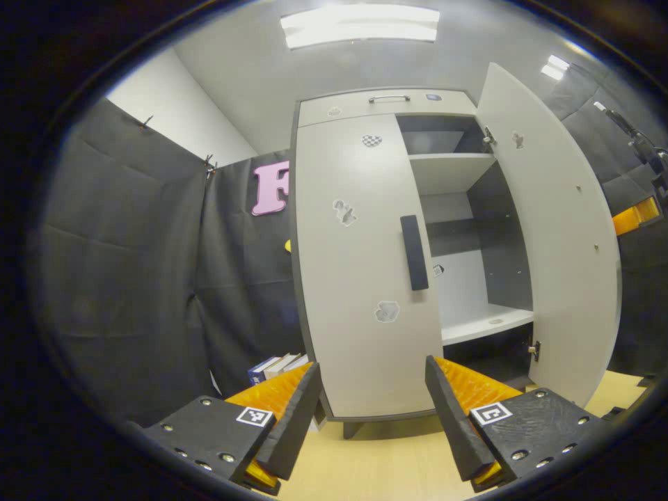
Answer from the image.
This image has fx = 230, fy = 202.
- Is distance camera to the shoe cabinet at pixel x=385, y=104 smaller than 90 cm? Write 1 for yes and 0 for no.
= 1
- Depth reading at point x=223, y=186 in cm? Round it. Just the number.
= 122
- Looking at this photo, what's the depth of point x=237, y=187 in cm? Round it. Just the number.
= 120
- Say which is more distant from the camera: point x=251, y=252 or point x=428, y=138.
= point x=251, y=252
- Which of point x=329, y=371 and point x=464, y=300 is at the front, depth-wise?
= point x=329, y=371
- Find the distance between point x=268, y=145 and the camera. Measure in cm. Round it. Just the number.
= 281
